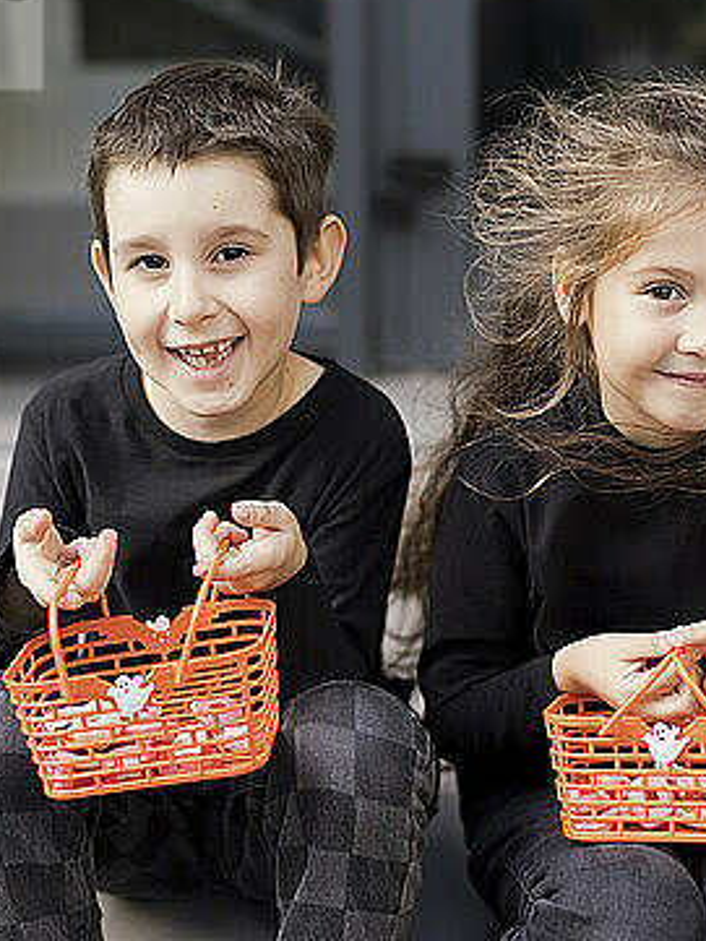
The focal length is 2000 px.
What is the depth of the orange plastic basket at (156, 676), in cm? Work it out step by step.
Edges: (0, 681), (280, 681)
Actual size ≈ 21.0 cm
Size in pixels = 280 - 0 = 280 px
Distance from the camera = focal length · actual size / size in pixels = 2000 · 21.0 / 280 = 150.0 cm
